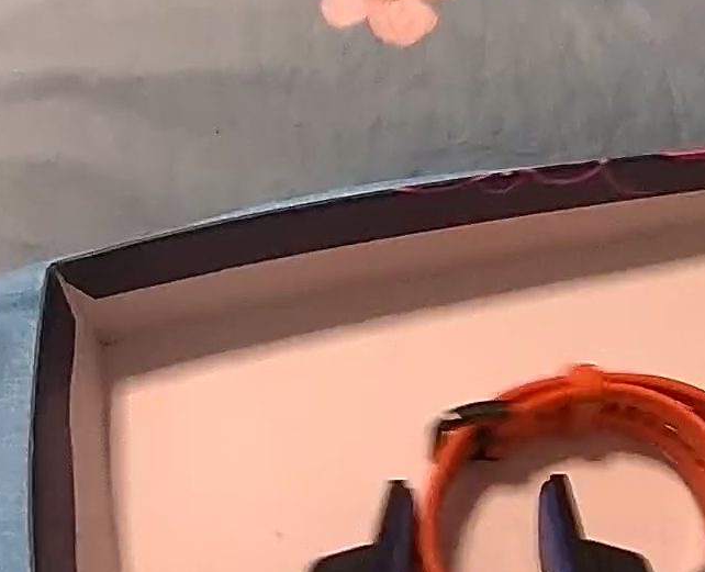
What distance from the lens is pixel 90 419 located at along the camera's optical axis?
13.7 cm

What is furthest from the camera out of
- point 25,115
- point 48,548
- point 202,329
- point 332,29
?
point 332,29

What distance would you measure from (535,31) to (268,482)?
0.983 ft

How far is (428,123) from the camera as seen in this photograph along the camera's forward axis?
0.32m

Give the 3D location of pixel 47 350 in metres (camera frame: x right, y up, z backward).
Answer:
(-0.062, -0.012, -0.126)

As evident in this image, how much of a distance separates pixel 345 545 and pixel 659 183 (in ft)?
0.37

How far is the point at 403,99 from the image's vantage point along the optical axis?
0.32 meters

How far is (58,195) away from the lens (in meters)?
0.29

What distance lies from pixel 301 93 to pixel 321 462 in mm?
219

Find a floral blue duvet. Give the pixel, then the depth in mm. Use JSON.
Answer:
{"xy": [358, 4], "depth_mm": 341}

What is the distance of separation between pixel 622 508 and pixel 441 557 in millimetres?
40

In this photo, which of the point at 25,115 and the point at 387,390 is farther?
the point at 25,115

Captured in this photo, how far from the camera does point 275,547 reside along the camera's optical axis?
0.13m

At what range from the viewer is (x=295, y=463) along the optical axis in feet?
0.46

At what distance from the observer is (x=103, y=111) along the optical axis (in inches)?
12.03

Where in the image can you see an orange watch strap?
[583, 498]

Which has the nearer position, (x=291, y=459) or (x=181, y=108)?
(x=291, y=459)

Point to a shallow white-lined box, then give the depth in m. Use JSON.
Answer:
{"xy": [248, 323], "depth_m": 0.156}

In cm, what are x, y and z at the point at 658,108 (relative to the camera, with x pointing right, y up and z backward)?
(16.2, 10.0, -33.3)

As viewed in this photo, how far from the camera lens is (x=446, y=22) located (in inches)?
13.40
